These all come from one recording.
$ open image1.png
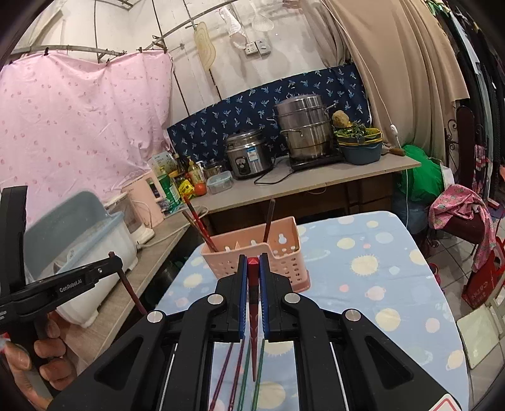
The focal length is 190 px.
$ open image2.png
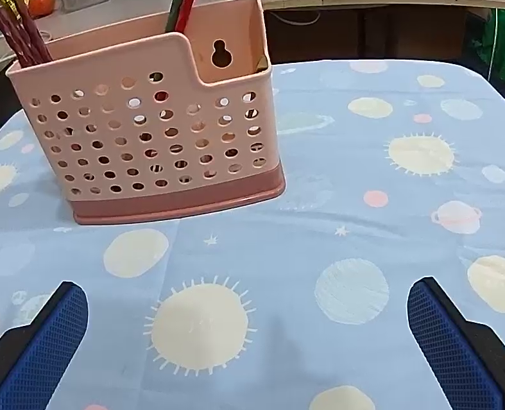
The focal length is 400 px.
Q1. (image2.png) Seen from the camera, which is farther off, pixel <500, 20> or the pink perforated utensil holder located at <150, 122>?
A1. pixel <500, 20>

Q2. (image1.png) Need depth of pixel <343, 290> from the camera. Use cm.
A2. 33.8 centimeters

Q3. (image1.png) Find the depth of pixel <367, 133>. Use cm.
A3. 72.4 centimeters

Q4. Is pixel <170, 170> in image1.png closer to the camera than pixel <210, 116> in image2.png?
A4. no

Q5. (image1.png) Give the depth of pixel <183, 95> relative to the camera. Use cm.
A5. 126.9 centimeters

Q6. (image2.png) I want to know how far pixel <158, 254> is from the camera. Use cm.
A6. 28.9 centimeters

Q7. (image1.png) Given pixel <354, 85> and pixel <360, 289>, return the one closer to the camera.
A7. pixel <360, 289>

